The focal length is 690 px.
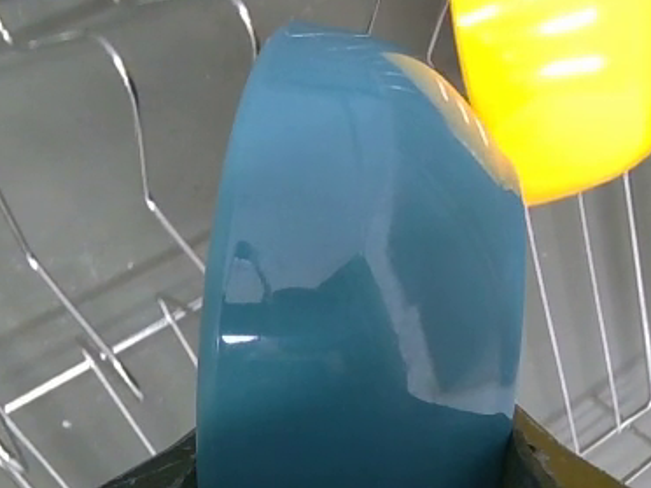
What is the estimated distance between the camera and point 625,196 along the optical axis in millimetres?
348

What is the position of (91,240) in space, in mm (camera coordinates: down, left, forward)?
(-1, 81, 248)

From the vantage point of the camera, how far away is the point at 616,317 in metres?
0.37

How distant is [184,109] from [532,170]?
12.4 centimetres

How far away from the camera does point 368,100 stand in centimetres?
10.2

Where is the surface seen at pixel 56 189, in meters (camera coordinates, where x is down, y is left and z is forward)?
(-0.017, 0.089, 0.239)

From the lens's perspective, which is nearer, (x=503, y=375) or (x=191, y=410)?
(x=503, y=375)

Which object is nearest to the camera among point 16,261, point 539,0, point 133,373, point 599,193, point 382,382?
point 382,382

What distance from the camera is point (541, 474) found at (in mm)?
91

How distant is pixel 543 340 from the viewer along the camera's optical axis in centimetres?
35.5

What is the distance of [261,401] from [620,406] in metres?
0.37

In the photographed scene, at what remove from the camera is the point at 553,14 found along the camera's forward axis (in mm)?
165

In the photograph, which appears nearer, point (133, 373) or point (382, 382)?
point (382, 382)

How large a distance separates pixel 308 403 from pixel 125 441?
8.23 inches

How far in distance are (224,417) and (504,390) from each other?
0.143 feet

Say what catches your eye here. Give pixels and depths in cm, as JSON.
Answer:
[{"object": "blue bowl", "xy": [361, 324], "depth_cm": 9.0}, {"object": "orange bowl", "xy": [588, 27], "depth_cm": 16.6}]

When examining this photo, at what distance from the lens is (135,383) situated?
26.8 cm

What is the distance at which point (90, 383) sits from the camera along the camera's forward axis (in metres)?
0.26
